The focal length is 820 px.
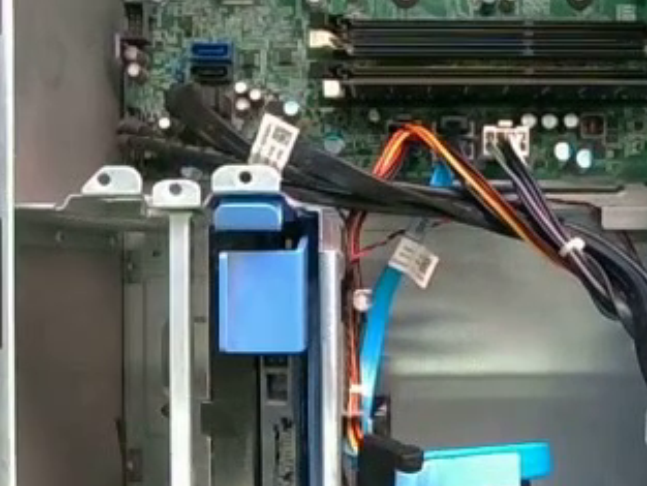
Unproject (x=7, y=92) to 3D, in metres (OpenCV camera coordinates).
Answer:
(-0.076, -0.036, 0.208)

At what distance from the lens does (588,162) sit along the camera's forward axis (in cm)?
33.6

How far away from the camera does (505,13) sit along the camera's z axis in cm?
34.7

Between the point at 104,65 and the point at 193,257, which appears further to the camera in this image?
the point at 104,65

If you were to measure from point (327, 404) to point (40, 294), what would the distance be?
0.384 ft

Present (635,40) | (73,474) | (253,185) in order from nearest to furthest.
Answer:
(253,185), (73,474), (635,40)

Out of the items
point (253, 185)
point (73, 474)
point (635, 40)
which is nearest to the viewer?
point (253, 185)

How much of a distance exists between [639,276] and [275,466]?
14.5 centimetres

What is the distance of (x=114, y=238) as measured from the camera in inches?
13.98

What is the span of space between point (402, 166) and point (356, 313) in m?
0.076

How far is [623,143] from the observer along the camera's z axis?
34.2cm

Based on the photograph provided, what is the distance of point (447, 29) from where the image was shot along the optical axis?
1.124 feet

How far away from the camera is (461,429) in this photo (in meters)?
0.361

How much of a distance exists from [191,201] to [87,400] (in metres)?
0.140

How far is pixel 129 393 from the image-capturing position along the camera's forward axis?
369 mm

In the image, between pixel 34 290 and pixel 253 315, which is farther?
pixel 34 290

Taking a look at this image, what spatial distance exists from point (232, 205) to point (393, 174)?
112mm

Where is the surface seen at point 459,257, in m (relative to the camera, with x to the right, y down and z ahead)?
(0.062, 0.007, 0.364)

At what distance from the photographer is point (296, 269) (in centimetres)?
21.3

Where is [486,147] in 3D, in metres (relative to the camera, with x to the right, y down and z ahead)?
(0.066, -0.038, 0.326)

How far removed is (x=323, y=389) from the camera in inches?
8.66

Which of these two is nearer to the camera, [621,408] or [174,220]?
[174,220]

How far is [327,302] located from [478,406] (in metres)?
0.167
